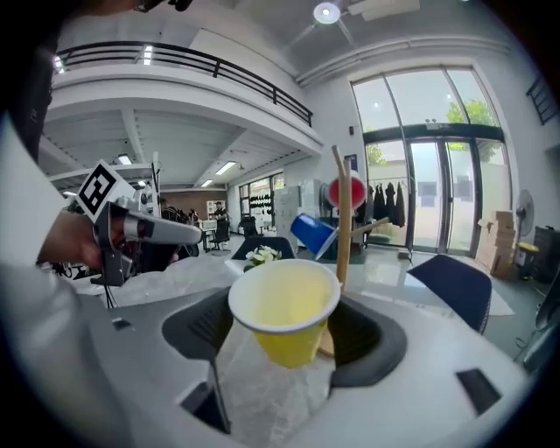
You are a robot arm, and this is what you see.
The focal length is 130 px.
Where along the depth axis is the tree at 342,219, counting from the camera (m)? Number only.

0.2

Along the viewing direction, how far away is the spot at pixel 287,211 (m)? Number only.

3.5

Find which of the spot at pixel 308,187 and the yellow cup at 284,311 lies farther from the camera.

spot at pixel 308,187

Camera-wise, the spot at pixel 291,127 or the spot at pixel 208,198, which is closer?

spot at pixel 291,127

Report the depth value at the spot at pixel 390,141. Use m. Number only.

2.1

What's nearer the camera in this picture, the spot at pixel 283,313 or the spot at pixel 221,130?

spot at pixel 283,313

